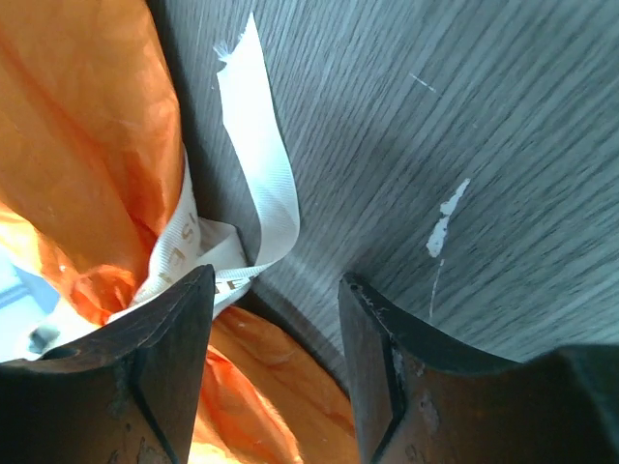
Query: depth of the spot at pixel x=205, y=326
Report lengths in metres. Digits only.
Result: 0.131
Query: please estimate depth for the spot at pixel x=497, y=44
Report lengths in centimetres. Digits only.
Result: 8.8
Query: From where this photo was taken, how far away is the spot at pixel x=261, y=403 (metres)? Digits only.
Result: 0.156
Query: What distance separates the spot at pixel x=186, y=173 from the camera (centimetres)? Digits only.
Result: 16.4
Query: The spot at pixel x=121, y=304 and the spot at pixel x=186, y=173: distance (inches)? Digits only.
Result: 2.3
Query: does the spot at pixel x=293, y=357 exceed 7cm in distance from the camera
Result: yes
